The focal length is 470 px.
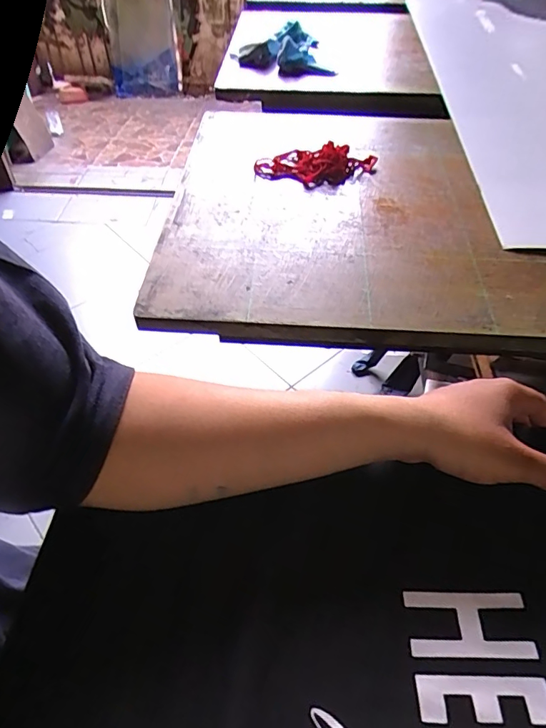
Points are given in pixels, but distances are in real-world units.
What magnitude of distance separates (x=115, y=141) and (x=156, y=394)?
2684 millimetres

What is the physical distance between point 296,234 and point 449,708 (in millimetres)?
382

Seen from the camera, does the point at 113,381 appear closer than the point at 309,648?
No

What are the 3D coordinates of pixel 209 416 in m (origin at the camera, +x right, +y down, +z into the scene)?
(-0.035, 0.029, 0.257)

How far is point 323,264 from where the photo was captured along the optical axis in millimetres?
433

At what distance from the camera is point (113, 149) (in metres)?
2.449

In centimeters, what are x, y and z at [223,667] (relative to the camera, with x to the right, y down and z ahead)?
(-2.4, 14.8, 22.9)

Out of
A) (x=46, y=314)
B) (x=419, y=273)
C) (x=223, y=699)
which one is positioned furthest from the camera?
(x=419, y=273)

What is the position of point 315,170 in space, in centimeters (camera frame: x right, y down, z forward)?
(4.8, -21.6, 52.6)

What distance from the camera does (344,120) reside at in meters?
0.624

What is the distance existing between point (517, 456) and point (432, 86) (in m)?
0.655

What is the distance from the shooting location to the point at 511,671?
9.07 inches

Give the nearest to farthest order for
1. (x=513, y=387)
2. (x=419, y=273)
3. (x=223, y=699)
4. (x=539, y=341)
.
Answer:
(x=223, y=699) → (x=513, y=387) → (x=539, y=341) → (x=419, y=273)

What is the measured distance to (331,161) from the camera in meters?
0.525

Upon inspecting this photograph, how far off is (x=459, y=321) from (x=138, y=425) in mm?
267

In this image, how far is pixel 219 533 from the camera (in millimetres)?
262

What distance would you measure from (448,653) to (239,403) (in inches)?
6.52

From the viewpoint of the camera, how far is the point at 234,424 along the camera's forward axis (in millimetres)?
256

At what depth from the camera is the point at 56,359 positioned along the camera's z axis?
0.235 meters

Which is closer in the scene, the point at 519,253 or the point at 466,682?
the point at 466,682

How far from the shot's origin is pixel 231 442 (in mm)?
255

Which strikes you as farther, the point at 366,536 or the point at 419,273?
the point at 419,273

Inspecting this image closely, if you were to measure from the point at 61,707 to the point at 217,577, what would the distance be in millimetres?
90
